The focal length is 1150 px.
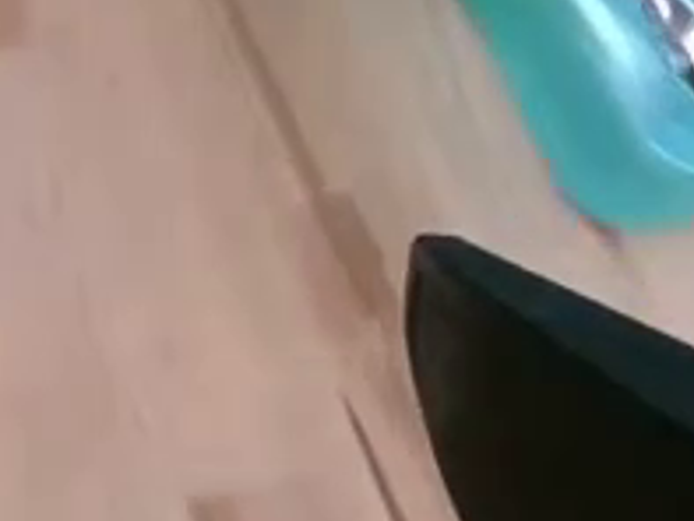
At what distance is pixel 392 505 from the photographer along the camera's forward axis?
0.277 metres

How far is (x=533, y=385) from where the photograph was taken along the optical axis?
0.321 ft

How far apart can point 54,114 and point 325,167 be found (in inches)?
2.86

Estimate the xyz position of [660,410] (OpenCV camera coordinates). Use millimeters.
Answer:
(19, 9, 83)

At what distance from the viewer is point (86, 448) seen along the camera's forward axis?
26.2 cm

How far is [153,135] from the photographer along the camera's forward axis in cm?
30.0

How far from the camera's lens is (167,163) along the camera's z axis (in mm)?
297

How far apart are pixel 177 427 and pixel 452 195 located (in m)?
0.097

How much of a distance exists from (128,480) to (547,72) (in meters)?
0.147

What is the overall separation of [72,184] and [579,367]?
0.709 feet

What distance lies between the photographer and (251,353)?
283mm

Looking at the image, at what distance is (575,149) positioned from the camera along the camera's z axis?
31.0 centimetres

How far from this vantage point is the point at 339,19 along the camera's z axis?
331mm

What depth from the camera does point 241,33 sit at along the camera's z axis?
0.321m

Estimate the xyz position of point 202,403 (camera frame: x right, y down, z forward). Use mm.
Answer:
(-34, 33, 274)

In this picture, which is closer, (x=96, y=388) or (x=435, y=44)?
(x=96, y=388)

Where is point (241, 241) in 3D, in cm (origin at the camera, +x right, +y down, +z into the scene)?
(-2.7, -0.5, 29.4)

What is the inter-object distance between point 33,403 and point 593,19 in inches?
6.23

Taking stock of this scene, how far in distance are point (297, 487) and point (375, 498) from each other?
0.058 ft
